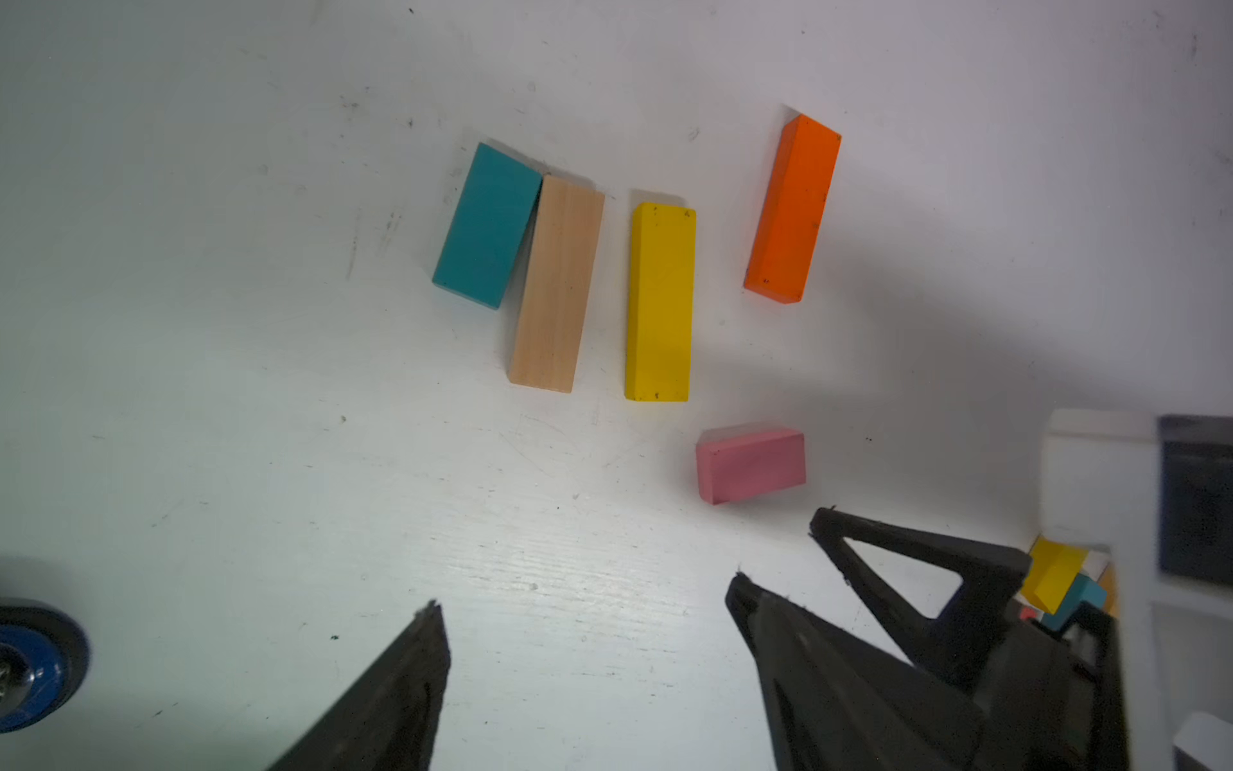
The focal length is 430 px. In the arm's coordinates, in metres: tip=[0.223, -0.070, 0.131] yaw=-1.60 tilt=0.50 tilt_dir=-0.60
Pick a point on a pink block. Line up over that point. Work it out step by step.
Pink block: pixel (751, 459)
Going straight down, the gripper lands at: (541, 475)
Gap right in the image: about 0.109 m
Gap up in the image: about 0.003 m
Image right, in the arm's axes = (cos(yaw), sin(yaw)) = (cos(-1.60), sin(-1.60)) = (-0.029, -1.000)
Image up, in the arm's axes = (-sin(yaw), cos(yaw)) = (1.000, -0.029)
Move = gap right * image right + gap up * image up = 0.109 * (-0.029, -1.000) + 0.003 * (1.000, -0.029) = (0.000, -0.109) m
Goal = tip + move = (0.223, -0.070) + (0.000, -0.109) = (0.223, -0.179) m
Length of the move = sqrt(0.000^2 + (-0.109)^2) = 0.109 m
Lined up before the move (within 0.02 m)? 0.109 >= 0.02, so no
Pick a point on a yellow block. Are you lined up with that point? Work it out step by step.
Yellow block: pixel (665, 226)
Going straight down, the gripper lands at: (541, 475)
Gap right in the image: about 0.059 m
Gap up in the image: about 0.113 m
Image right, in the arm's axes = (cos(yaw), sin(yaw)) = (cos(-1.60), sin(-1.60)) = (-0.029, -1.000)
Image up, in the arm's axes = (-sin(yaw), cos(yaw)) = (1.000, -0.029)
Move = gap right * image right + gap up * image up = 0.059 * (-0.029, -1.000) + 0.113 * (1.000, -0.029) = (0.111, -0.062) m
Goal = tip + move = (0.223, -0.070) + (0.111, -0.062) = (0.334, -0.132) m
Length of the move = sqrt(0.111^2 + (-0.062)^2) = 0.127 m
Lined up (within 0.02 m)? 0.127 >= 0.02, so no
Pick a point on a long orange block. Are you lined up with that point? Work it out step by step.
Long orange block: pixel (803, 172)
Going straight down, the gripper lands at: (541, 475)
Gap right in the image: about 0.137 m
Gap up in the image: about 0.145 m
Image right, in the arm's axes = (cos(yaw), sin(yaw)) = (cos(-1.60), sin(-1.60)) = (-0.029, -1.000)
Image up, in the arm's axes = (-sin(yaw), cos(yaw)) = (1.000, -0.029)
Move = gap right * image right + gap up * image up = 0.137 * (-0.029, -1.000) + 0.145 * (1.000, -0.029) = (0.141, -0.141) m
Goal = tip + move = (0.223, -0.070) + (0.141, -0.141) = (0.364, -0.211) m
Length of the move = sqrt(0.141^2 + (-0.141)^2) = 0.199 m
Lined up (within 0.02 m)? 0.199 >= 0.02, so no
